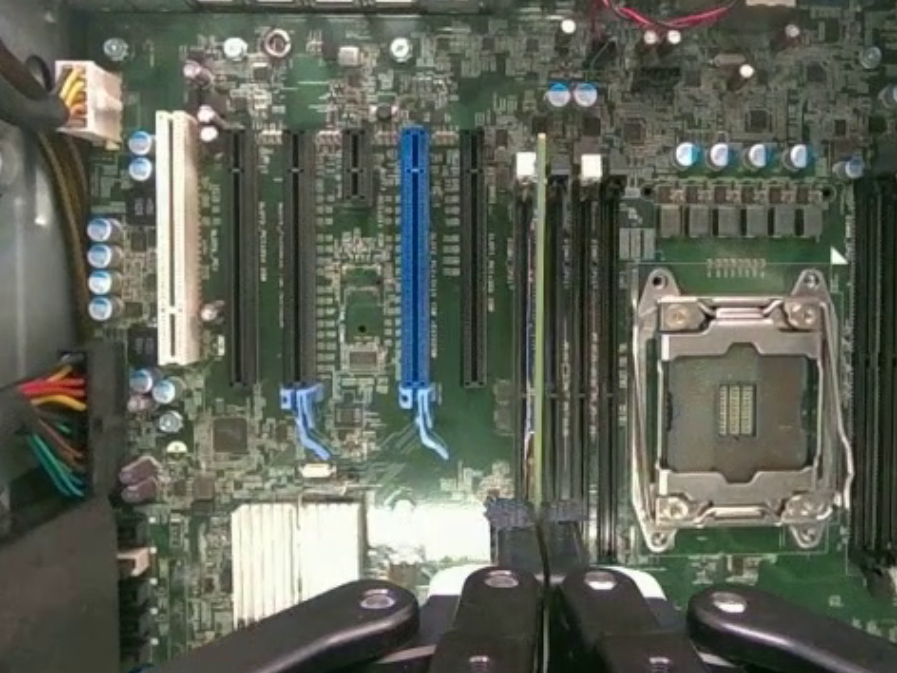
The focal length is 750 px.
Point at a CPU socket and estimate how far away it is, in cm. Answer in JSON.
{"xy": [738, 405], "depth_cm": 27.1}
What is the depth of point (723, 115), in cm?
27.1
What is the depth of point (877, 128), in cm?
27.3
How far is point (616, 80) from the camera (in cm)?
26.9
